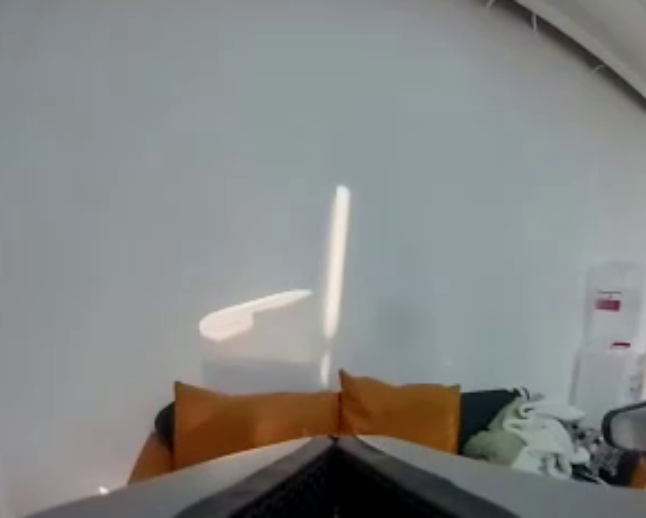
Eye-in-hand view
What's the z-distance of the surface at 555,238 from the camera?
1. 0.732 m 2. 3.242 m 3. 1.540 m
3

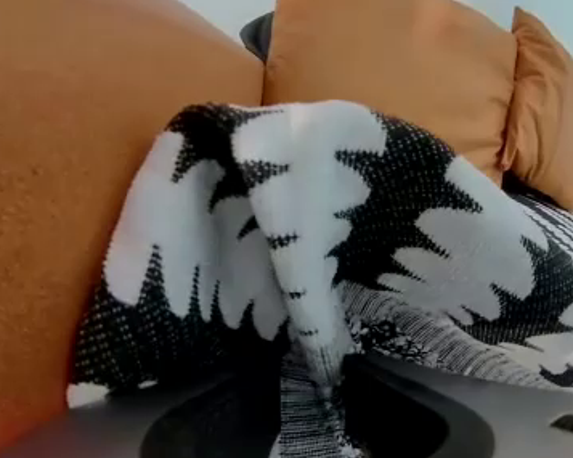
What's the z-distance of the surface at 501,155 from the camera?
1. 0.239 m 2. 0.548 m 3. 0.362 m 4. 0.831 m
3

